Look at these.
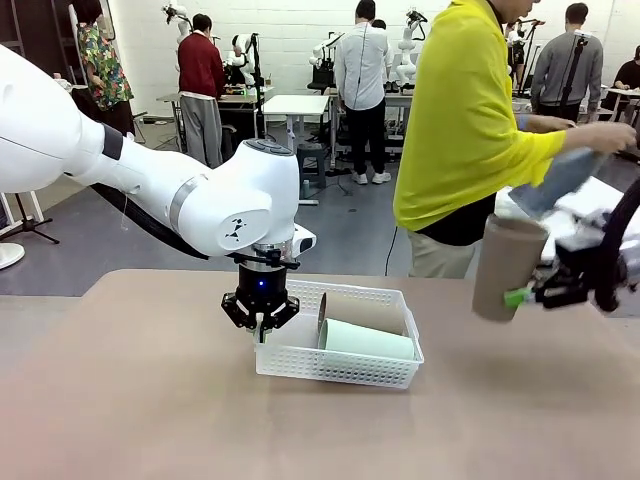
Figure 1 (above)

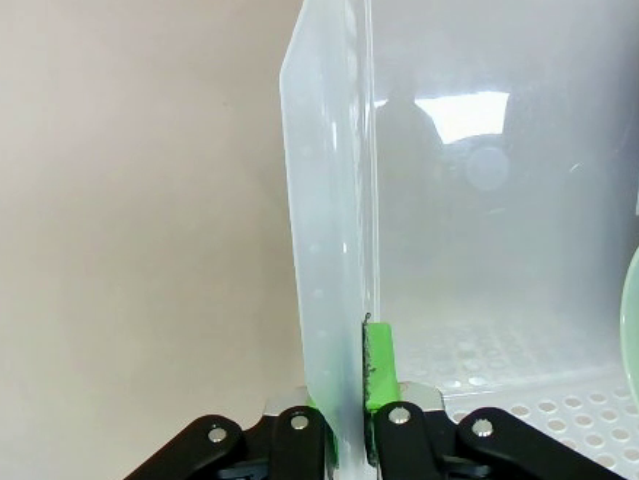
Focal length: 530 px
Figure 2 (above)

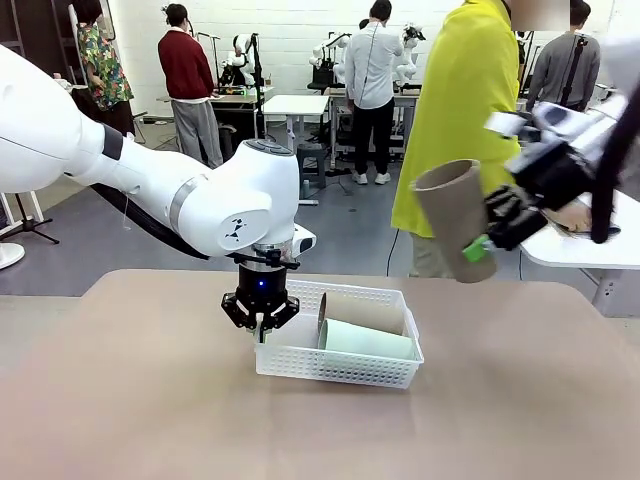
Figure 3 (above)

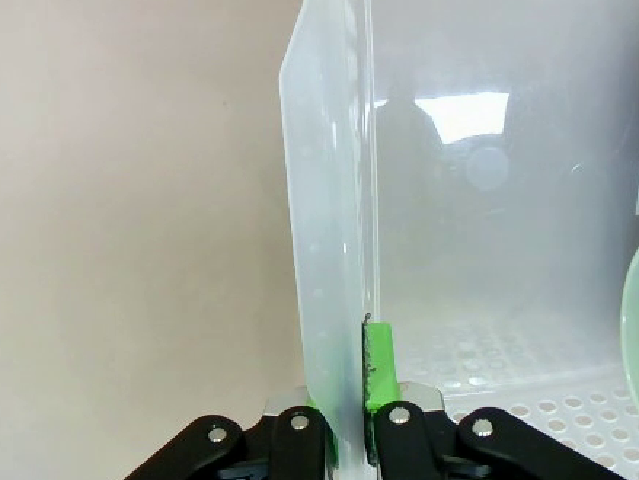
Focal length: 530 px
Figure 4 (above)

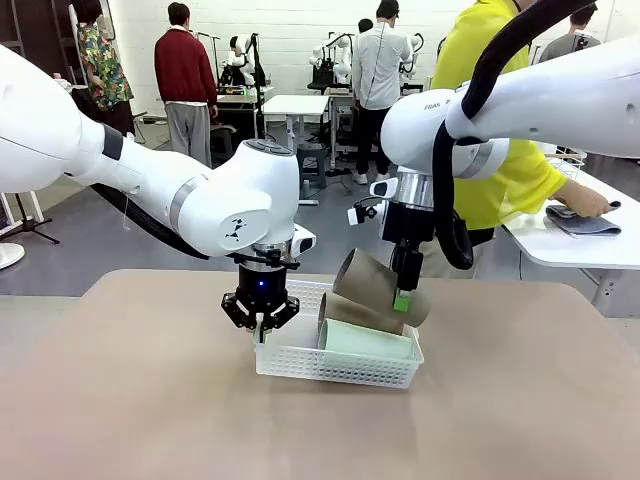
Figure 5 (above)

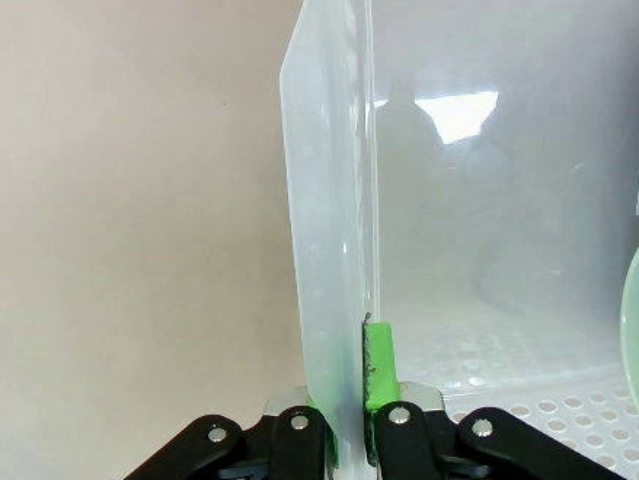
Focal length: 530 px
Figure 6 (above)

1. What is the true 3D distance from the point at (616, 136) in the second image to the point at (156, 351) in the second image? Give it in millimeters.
Approximately 240 millimetres.
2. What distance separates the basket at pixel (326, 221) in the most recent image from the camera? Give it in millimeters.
The basket at pixel (326, 221) in the most recent image sits about 107 millimetres away.
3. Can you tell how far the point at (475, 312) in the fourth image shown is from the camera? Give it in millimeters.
220 millimetres, roughly.
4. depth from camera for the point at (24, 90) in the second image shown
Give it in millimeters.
The point at (24, 90) in the second image shown sits about 223 millimetres away.
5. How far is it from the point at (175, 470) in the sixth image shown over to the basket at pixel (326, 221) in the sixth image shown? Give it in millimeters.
Estimated: 58 millimetres.
